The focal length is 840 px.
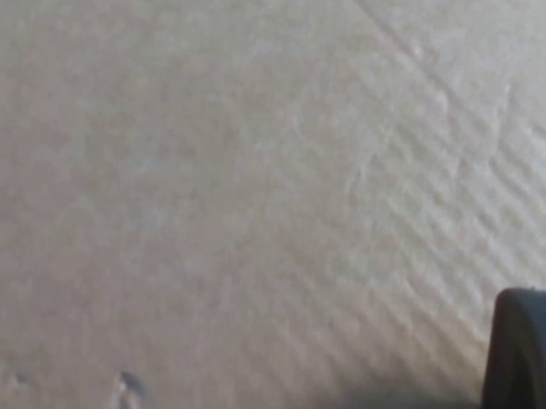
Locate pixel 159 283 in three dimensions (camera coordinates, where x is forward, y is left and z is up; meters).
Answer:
(0.127, 0.017, -0.012)

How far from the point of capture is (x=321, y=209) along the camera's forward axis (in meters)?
0.135

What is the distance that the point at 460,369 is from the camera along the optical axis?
0.126 meters

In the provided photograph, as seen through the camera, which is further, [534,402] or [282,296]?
[282,296]

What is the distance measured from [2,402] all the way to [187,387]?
26 millimetres

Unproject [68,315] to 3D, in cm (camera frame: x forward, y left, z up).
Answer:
(12.3, 3.0, -1.6)

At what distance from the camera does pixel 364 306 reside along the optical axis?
0.422 feet

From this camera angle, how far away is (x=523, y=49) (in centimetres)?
15.3

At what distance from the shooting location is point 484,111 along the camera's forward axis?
0.146 m

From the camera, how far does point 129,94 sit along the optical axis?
14.0cm

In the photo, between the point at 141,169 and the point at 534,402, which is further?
the point at 141,169

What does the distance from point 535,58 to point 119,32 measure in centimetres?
7.4

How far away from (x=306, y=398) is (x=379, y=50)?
2.52 inches

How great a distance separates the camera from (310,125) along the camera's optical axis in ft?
0.465

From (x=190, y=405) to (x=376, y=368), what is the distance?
2.8 centimetres

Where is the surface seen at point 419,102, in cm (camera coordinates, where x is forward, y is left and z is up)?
(14.6, -2.5, 1.8)

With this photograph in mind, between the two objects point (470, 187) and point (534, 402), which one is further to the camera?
point (470, 187)

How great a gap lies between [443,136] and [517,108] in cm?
1.5

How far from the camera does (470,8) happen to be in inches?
6.17

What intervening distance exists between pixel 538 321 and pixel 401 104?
2.02 inches

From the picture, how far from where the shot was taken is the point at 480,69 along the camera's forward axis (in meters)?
0.150
